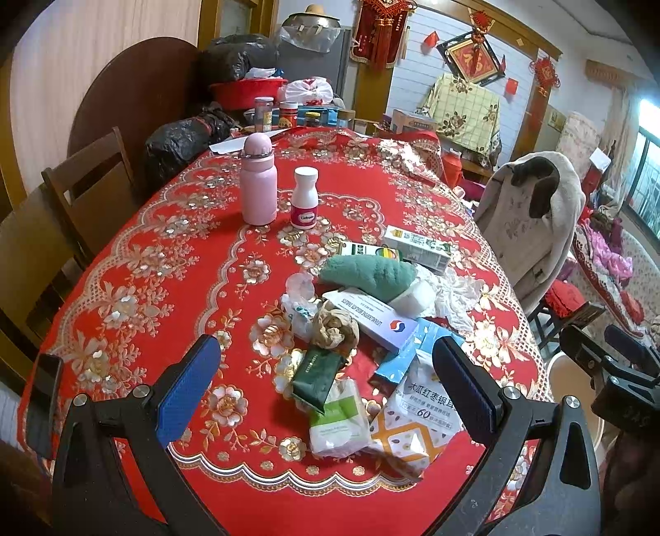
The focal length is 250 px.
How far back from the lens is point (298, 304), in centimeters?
roughly 30.0 centimeters

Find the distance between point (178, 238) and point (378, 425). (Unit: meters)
roughly 0.433 meters

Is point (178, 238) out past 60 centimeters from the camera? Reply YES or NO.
NO

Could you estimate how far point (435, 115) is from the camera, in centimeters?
roughly 219.8 centimeters

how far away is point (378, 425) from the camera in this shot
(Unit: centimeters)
roughly 20.6 centimeters

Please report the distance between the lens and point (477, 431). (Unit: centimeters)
roughly 6.3 centimeters

